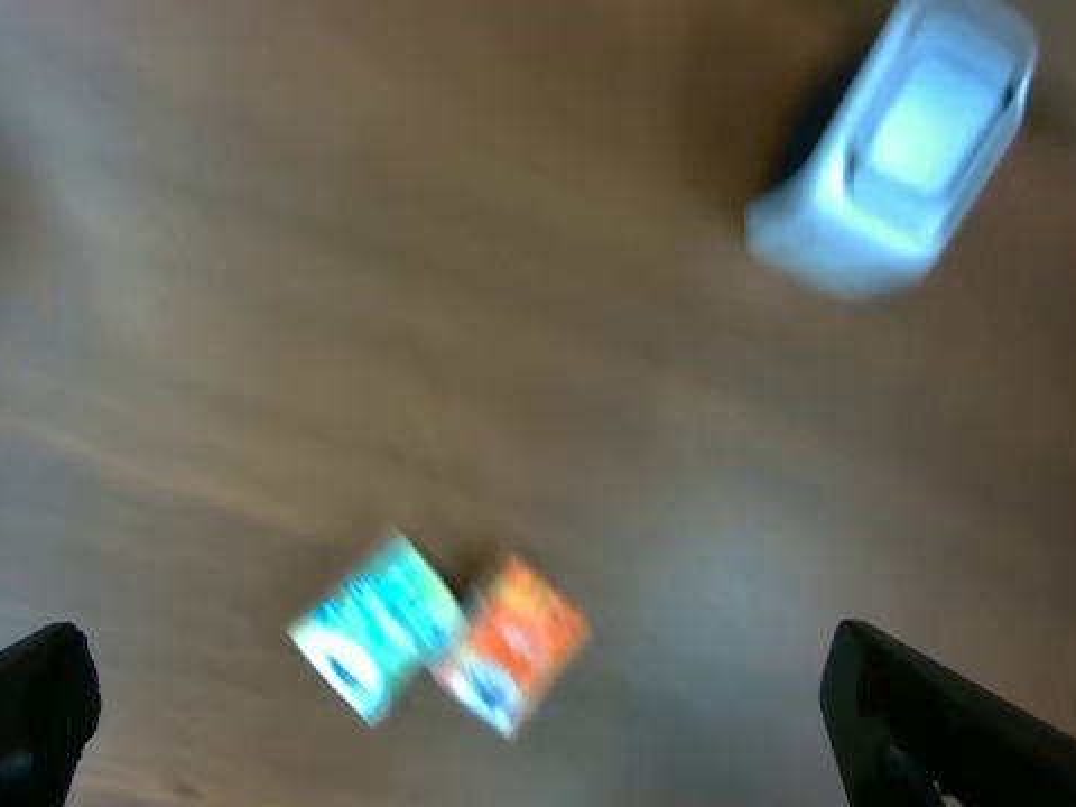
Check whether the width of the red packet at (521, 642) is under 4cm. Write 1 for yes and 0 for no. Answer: 0
